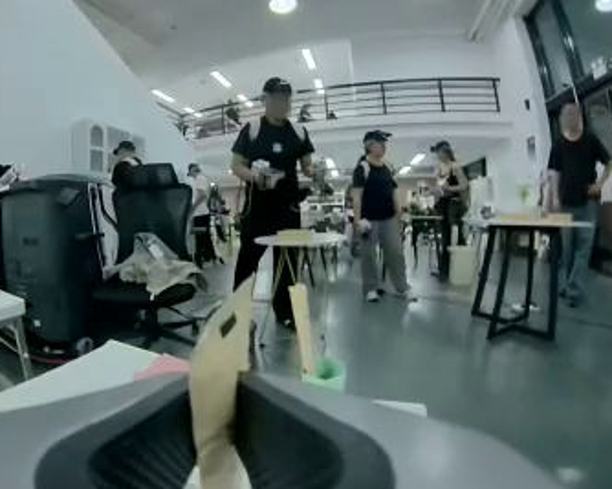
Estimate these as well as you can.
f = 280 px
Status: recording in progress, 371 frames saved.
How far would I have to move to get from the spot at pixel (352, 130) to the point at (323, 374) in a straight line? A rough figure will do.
6.3 m
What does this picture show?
It shows a gripper's view of a large indoor room where several people stand near small tables.
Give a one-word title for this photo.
Workspace
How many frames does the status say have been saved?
371 frames
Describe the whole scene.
A dark gripper holds a flat tan item in the foreground, close to a light green container. Behind it, several people, many in caps and dark tops, stand around small tables in a large room with a grey floor. There is a black office chair on the left and a balcony with a railing above.
